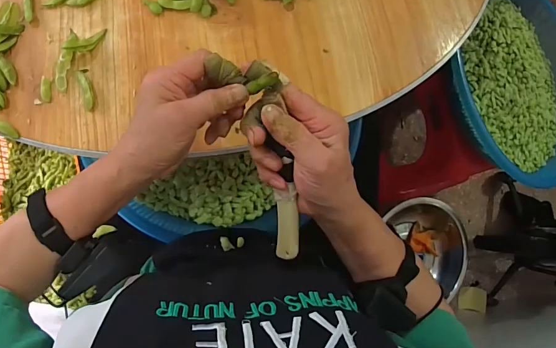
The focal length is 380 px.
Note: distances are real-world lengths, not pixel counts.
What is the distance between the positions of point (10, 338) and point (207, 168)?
0.403 m

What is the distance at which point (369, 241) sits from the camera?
0.340 m

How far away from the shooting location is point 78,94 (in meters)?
0.368

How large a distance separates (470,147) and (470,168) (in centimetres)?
11.1

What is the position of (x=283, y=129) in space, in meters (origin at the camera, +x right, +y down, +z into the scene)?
(0.005, -0.034, 0.296)

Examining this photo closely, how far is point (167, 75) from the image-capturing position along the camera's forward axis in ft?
0.925

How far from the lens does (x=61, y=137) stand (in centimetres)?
36.3

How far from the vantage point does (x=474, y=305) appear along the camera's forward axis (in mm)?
1167

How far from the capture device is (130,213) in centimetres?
49.7

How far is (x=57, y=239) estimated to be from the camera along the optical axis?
0.286m

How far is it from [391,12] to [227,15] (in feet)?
0.668

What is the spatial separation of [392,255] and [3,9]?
0.515 meters

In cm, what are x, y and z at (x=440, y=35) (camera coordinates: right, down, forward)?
(21.8, -16.9, 44.0)

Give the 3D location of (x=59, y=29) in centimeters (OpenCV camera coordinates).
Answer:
(-24.6, -17.0, 36.9)

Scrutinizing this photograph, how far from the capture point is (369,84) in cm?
41.7

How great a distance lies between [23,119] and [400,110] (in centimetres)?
117.3

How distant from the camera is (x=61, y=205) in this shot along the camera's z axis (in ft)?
0.929
